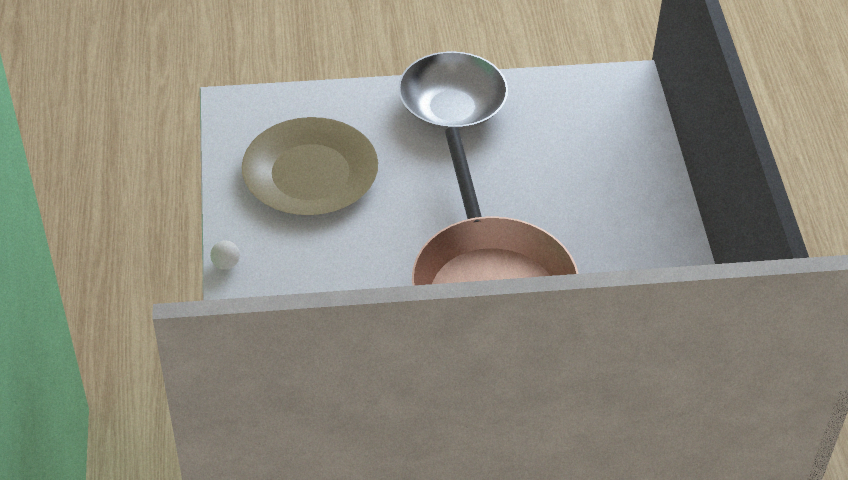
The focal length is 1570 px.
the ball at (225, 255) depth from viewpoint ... 2.27 m
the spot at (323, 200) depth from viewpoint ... 2.38 m
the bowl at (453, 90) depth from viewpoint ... 2.55 m
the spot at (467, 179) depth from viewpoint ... 2.35 m
